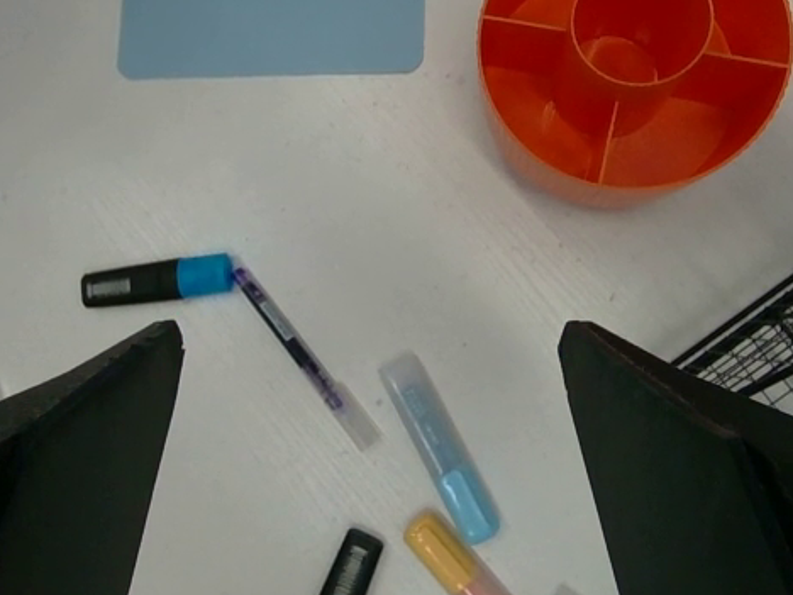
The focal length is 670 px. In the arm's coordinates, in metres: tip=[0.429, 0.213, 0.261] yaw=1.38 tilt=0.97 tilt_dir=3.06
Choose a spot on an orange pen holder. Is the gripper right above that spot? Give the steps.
Orange pen holder: pixel (637, 36)
Going straight down, the gripper lands at: (440, 325)
Error right in the image ~ 0.117 m
Error up in the image ~ 0.161 m
Image right, in the arm's axes = (cos(yaw), sin(yaw)) = (cos(1.38), sin(1.38)) = (0.190, 0.982)
Image up, in the arm's axes = (-sin(yaw), cos(yaw)) = (-0.982, 0.190)
Move = error right * image right + error up * image up = 0.117 * (0.190, 0.982) + 0.161 * (-0.982, 0.190) = (-0.136, 0.145) m
New position = tip + move = (0.429, 0.213) + (-0.136, 0.145) = (0.293, 0.358) m
Distance to move = sqrt((-0.136)**2 + 0.145**2) = 0.199 m
Lined up (within 0.02 m)? 0.199 >= 0.02, so no
